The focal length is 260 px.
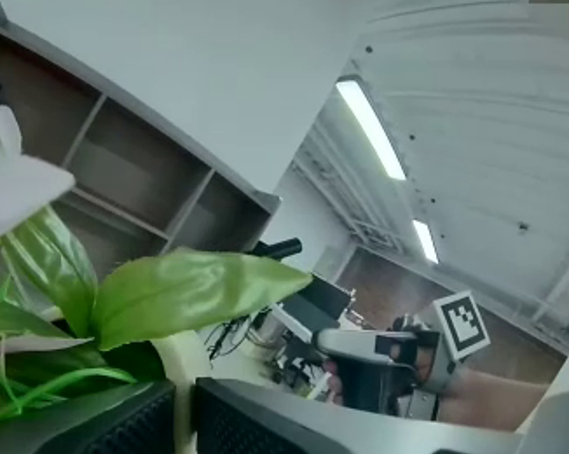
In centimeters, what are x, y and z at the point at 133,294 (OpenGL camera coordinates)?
(-5.4, -2.5, -8.4)

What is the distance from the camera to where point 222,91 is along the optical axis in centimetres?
76.0

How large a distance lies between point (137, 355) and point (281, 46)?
105.0cm

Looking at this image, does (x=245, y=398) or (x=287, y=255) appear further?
(x=287, y=255)

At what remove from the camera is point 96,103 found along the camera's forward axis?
16.44 inches

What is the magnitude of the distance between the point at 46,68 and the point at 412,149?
3185 mm

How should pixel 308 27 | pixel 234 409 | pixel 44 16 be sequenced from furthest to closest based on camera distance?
pixel 308 27 > pixel 44 16 > pixel 234 409

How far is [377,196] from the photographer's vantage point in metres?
4.133

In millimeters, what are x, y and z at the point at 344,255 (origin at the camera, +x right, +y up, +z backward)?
(1246, -578, -5693)

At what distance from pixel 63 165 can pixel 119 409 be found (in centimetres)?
54.5

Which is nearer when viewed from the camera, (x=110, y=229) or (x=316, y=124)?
(x=110, y=229)

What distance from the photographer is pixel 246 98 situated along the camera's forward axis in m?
0.825

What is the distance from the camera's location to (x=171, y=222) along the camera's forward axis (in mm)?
646

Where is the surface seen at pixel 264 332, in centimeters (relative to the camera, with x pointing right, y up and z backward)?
(-19.9, -132.0, -322.1)

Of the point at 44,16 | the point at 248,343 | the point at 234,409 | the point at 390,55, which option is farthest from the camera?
the point at 248,343

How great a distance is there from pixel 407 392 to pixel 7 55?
91.9 cm

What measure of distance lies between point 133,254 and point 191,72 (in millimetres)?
566

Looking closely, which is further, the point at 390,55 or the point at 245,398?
the point at 390,55

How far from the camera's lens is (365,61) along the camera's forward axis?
2.184m

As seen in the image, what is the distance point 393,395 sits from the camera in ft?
0.916

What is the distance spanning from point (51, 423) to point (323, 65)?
1.238 m

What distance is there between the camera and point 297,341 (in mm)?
3104

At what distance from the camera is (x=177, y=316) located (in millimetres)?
87
